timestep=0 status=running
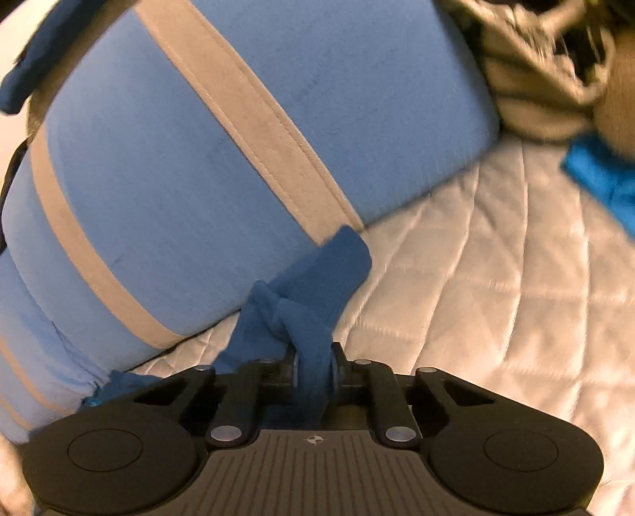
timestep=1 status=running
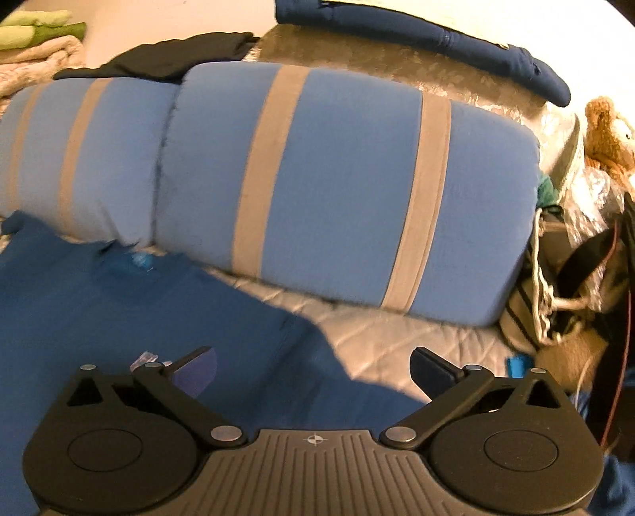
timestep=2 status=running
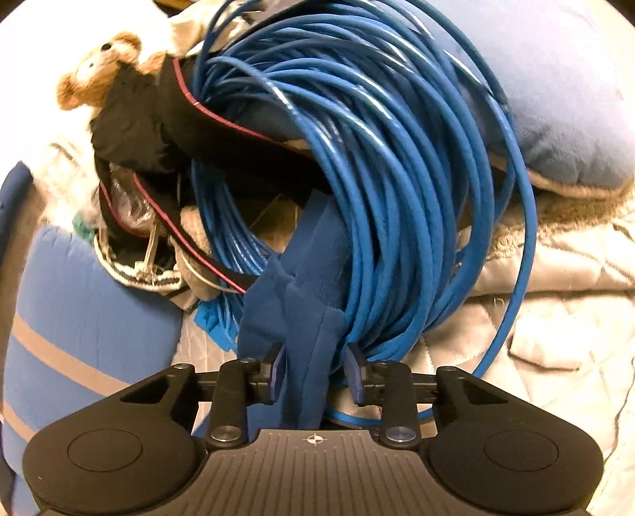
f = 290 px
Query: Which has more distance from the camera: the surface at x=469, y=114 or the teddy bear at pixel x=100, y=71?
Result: teddy bear at pixel x=100, y=71
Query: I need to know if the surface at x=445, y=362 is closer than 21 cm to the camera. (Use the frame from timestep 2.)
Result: Yes.
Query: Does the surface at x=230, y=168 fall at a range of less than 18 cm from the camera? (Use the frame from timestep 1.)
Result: No.
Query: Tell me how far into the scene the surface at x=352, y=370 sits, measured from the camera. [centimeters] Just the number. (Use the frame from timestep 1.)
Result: 32.2
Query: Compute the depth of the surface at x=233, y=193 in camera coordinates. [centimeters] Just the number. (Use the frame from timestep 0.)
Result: 21.7
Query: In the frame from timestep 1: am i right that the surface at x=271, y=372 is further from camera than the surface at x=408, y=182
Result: No.
